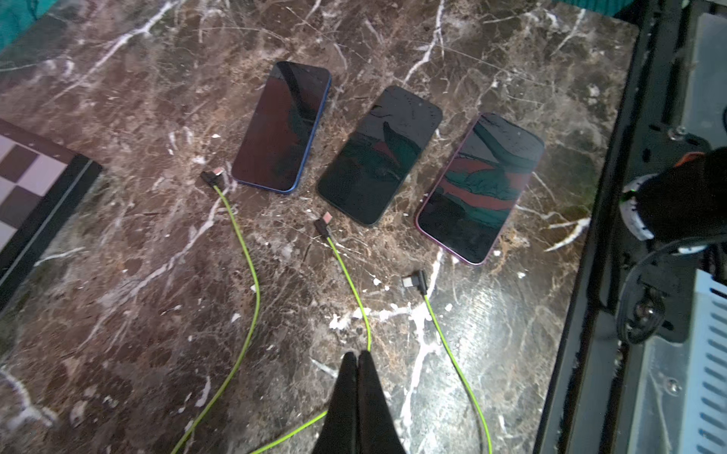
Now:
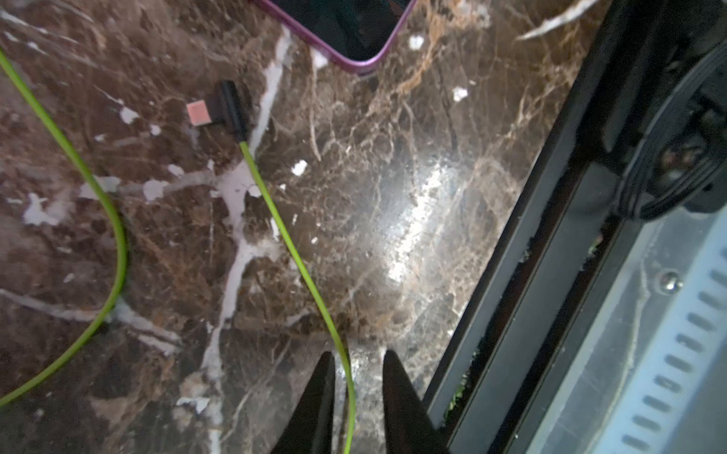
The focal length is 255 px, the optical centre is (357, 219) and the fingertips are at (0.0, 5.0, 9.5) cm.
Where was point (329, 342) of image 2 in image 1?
[470, 408]
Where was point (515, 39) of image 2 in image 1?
[543, 251]
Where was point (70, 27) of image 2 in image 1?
[359, 248]
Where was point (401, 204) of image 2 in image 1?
[500, 328]
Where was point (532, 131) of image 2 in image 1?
[562, 293]
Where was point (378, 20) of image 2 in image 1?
[483, 246]
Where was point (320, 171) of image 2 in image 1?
[458, 309]
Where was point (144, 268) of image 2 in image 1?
[376, 354]
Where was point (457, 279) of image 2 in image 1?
[538, 374]
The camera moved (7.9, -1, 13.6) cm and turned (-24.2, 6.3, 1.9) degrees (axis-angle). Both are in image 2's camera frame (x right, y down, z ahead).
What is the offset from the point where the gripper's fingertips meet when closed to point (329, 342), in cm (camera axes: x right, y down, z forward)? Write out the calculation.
Same point in image 1: (470, 408)
Lens distortion: small
Without the rotation = (470, 408) rotated by (24.2, -6.3, -1.9) degrees = (425, 269)
Parallax in x = 425 − 329 = 96 px
Pixels from centre = 425 − 357 = 68 px
Depth = (focal length × move right − pixels from centre × move ahead) ÷ parallax = (255 × 7.9 − 68 × 13.6) ÷ 96 = (2014.5 − 924.8) ÷ 96 = 1089.7 ÷ 96 = 11.4 cm
Right of the camera ≈ -1.2 cm
Down from the camera ≈ 5.1 cm
Offset = (right, down, depth) − fingertips = (-1.2, 5.1, 11.4) − (0.0, 5.0, 9.5) = (-1.2, 0.1, 1.9) cm
Would closing now pinch that exact spot? maybe
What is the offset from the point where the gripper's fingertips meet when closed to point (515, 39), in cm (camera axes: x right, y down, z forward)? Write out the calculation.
Same point in image 1: (543, 251)
Lens distortion: small, but non-square pixels can throw off triangulation
Estimated depth ≈ 10.7 cm
Right of the camera ≈ 6.7 cm
Down from the camera ≈ -7.1 cm
Offset = (right, down, depth) − fingertips = (6.7, -7.1, 10.7) − (0.0, 5.0, 9.5) = (6.7, -12.1, 1.2) cm
Would closing now pinch that exact spot? no
